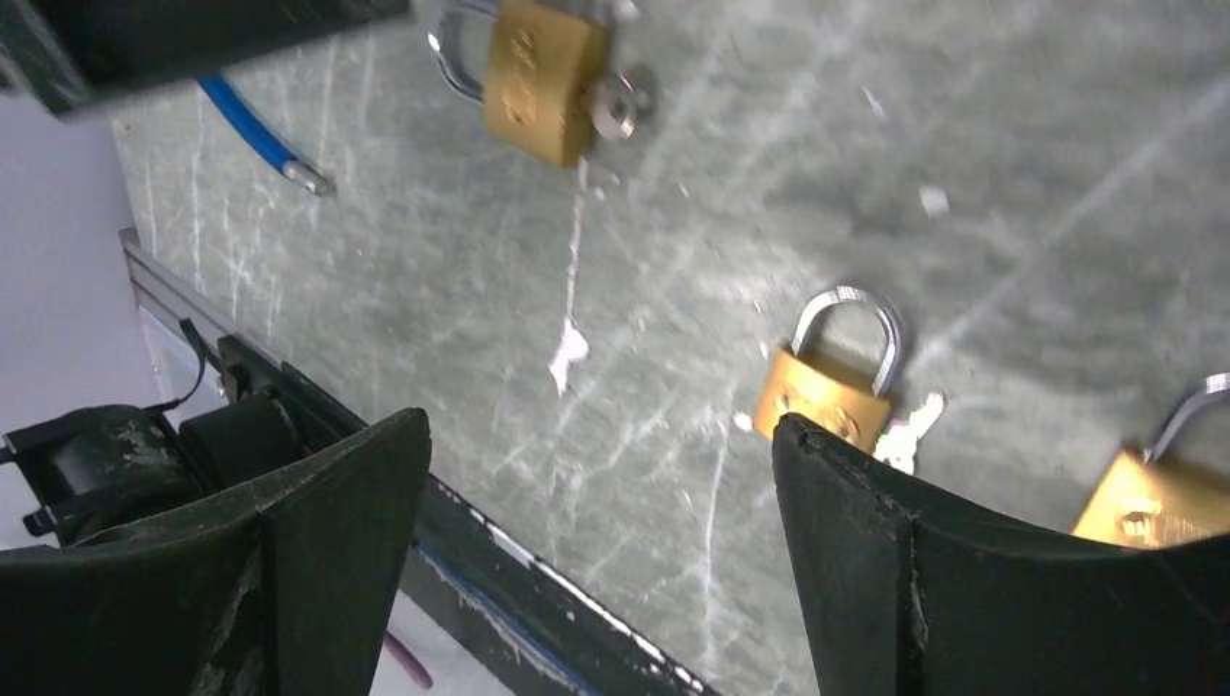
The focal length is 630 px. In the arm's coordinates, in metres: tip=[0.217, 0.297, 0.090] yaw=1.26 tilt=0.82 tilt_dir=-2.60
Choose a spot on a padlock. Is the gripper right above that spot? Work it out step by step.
Padlock: at (817, 390)
Spot straight below the gripper: (761, 333)
Error right in the picture ≈ 0.025 m
Error up in the picture ≈ -0.010 m
Picture right, in the arm's axes = (cos(yaw), sin(yaw)) = (cos(1.26), sin(1.26)) = (0.306, 0.952)
Picture up, in the arm's axes = (-sin(yaw), cos(yaw)) = (-0.952, 0.306)
Move = error right · picture right + error up · picture up = 0.025 · (0.306, 0.952) + (-0.010) · (-0.952, 0.306) = (0.017, 0.021) m
New position = tip + move = (0.217, 0.297) + (0.017, 0.021) = (0.234, 0.318) m
Distance to move = √(0.017² + 0.021²) = 0.027 m
Lined up (within 0.02 m)? 0.027 ≥ 0.02, so no
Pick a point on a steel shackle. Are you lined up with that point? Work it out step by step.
Steel shackle: at (839, 296)
Spot straight below the gripper: (761, 333)
Error right in the picture ≈ 0.025 m
Error up in the picture ≈ 0.017 m
Picture right, in the arm's axes = (cos(yaw), sin(yaw)) = (cos(1.26), sin(1.26)) = (0.306, 0.952)
Picture up, in the arm's axes = (-sin(yaw), cos(yaw)) = (-0.952, 0.306)
Move = error right · picture right + error up · picture up = 0.025 · (0.306, 0.952) + 0.017 · (-0.952, 0.306) = (-0.009, 0.029) m
New position = tip + move = (0.217, 0.297) + (-0.009, 0.029) = (0.208, 0.326) m
Distance to move = √((-0.009)² + 0.029²) = 0.030 m
Lined up (within 0.02 m)? 0.030 ≥ 0.02, so no
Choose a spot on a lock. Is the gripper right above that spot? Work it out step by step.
Lock: at (549, 94)
Spot straight below the gripper: (761, 333)
Error right in the picture ≈ -0.072 m
Error up in the picture ≈ 0.074 m
Picture right, in the arm's axes = (cos(yaw), sin(yaw)) = (cos(1.26), sin(1.26)) = (0.306, 0.952)
Picture up, in the arm's axes = (-sin(yaw), cos(yaw)) = (-0.952, 0.306)
Move = error right · picture right + error up · picture up = -0.072 · (0.306, 0.952) + 0.074 · (-0.952, 0.306) = (-0.092, -0.046) m
New position = tip + move = (0.217, 0.297) + (-0.092, -0.046) = (0.125, 0.251) m
Distance to move = √((-0.092)² + (-0.046)²) = 0.103 m
Lined up (within 0.02 m)? 0.103 ≥ 0.02, so no
